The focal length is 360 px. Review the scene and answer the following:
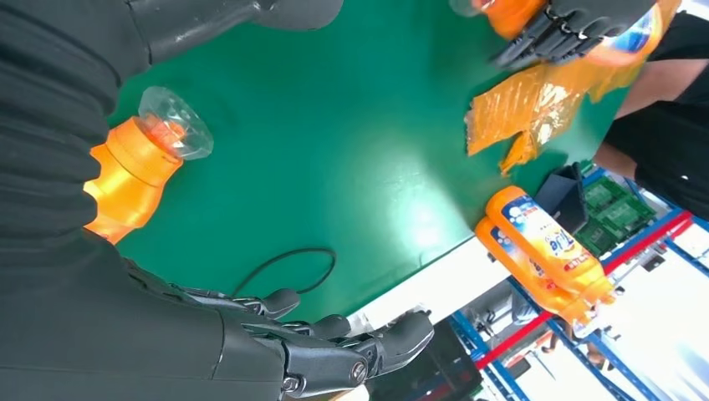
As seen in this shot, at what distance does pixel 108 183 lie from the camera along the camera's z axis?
0.240 m

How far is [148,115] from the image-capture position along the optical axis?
246 mm

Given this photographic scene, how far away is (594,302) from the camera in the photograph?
0.595m

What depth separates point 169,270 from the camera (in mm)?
379

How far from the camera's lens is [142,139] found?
0.241m
